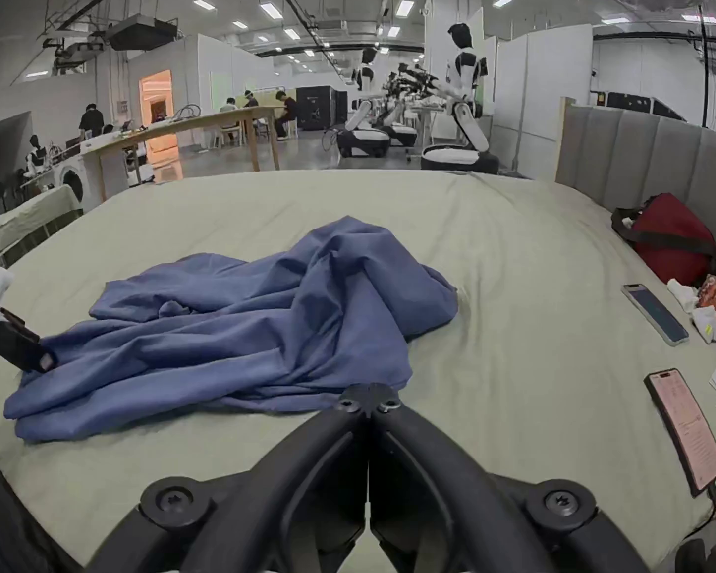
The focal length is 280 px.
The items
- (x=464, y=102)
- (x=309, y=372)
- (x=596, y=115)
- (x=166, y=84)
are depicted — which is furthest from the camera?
(x=166, y=84)

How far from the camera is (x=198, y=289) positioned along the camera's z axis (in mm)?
314

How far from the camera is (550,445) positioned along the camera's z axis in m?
0.18

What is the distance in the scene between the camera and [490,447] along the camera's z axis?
0.610 feet

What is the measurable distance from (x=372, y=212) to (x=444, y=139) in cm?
472.2

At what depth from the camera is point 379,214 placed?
56.8 cm

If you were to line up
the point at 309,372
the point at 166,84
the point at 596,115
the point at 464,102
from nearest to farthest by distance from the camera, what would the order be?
the point at 309,372 < the point at 596,115 < the point at 464,102 < the point at 166,84

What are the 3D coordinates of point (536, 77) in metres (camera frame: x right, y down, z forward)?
(1.850, -2.151, 1.964)

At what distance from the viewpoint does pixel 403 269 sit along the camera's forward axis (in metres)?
0.28

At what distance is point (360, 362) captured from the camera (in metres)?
0.24

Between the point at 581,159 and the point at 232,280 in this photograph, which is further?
the point at 581,159

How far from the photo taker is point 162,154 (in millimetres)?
5266

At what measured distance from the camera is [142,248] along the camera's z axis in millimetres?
480

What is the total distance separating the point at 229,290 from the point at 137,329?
0.394 feet

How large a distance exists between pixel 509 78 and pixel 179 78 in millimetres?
6809

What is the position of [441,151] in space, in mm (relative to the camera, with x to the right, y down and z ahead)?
(713, -1157, 2163)

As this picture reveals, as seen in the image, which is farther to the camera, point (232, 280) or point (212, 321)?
point (232, 280)

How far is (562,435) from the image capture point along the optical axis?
180 millimetres

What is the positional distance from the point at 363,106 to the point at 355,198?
321.7 centimetres

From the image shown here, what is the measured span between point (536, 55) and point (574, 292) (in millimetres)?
3198

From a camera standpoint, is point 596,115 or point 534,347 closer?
point 534,347

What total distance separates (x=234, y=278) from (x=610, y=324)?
502mm

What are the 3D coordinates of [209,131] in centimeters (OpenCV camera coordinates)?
(-350.3, -353.7, 530.7)
